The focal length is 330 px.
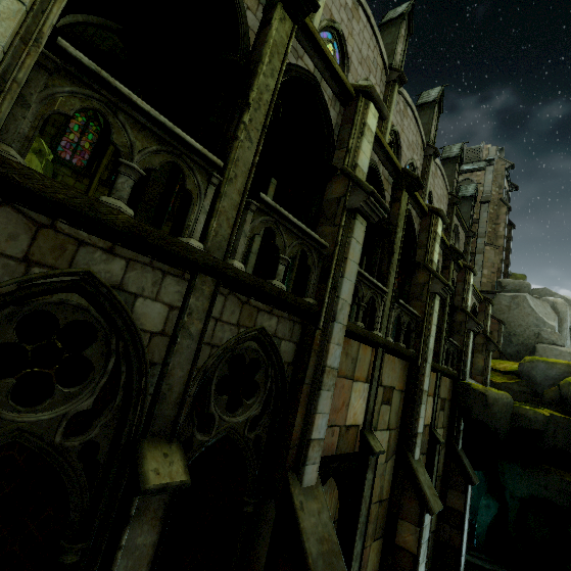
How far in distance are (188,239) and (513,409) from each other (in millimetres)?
18030

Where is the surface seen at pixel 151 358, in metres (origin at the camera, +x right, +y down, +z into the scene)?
(-1.68, 0.91, 4.20)

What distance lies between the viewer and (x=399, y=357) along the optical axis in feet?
33.6

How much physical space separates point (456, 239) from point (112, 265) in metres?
29.2

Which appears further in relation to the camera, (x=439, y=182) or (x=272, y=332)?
(x=439, y=182)

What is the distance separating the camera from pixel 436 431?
513 inches

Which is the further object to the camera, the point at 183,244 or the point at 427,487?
the point at 427,487

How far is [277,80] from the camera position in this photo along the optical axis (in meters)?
5.61

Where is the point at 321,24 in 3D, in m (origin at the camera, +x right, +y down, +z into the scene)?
(1.30, -9.48, 11.62)

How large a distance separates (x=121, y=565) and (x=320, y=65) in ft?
29.4

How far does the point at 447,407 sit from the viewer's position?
1475cm

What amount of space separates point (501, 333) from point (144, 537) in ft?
91.5

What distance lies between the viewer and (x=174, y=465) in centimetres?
414

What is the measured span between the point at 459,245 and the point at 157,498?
96.3 ft

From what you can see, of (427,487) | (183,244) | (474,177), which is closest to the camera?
(183,244)

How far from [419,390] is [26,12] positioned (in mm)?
11699

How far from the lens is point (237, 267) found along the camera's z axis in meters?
4.95

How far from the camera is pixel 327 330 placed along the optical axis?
6.43 metres

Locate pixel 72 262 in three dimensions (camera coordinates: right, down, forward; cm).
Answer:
(-224, -25, 350)

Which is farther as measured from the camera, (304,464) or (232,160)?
(304,464)

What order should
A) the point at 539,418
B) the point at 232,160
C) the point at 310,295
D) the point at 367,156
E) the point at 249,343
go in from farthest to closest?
the point at 539,418 → the point at 367,156 → the point at 310,295 → the point at 249,343 → the point at 232,160

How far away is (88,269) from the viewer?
3.59 metres

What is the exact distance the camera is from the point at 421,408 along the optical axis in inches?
412
